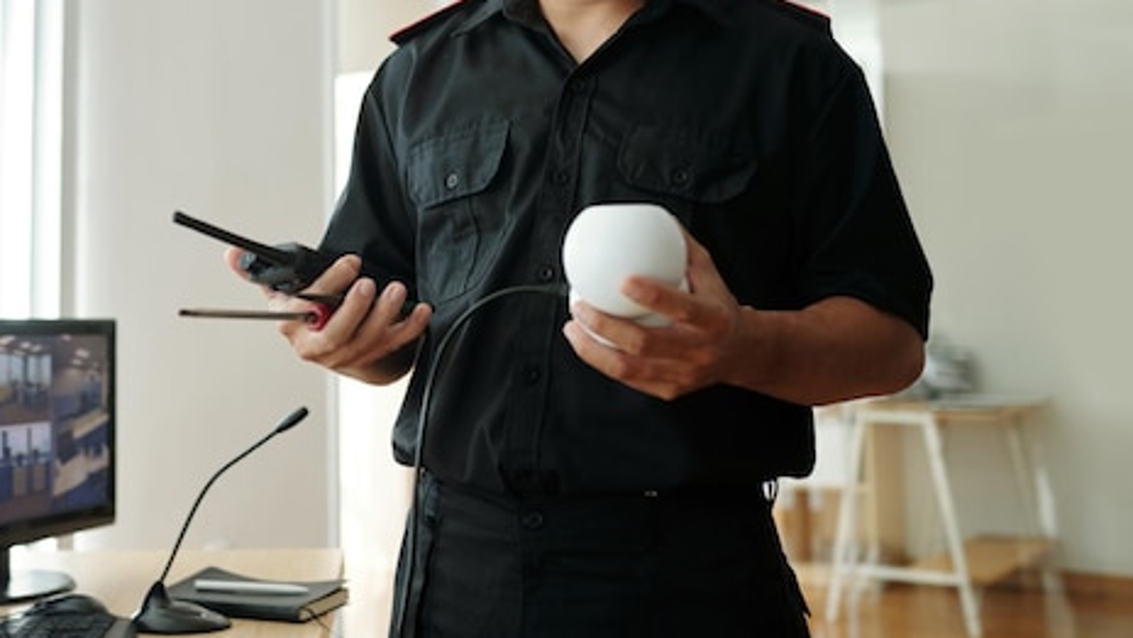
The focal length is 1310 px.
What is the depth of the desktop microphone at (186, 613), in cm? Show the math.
Edges: (299, 406), (183, 635)
Real size parallel to the image plane: about 38.3 cm
Size in the image = sqrt((299 - 183)^2 + (635 - 406)^2) = 257 px
Depth = focal length * real size / size in the image = 1310 * 38.3 / 257 = 195.2 cm
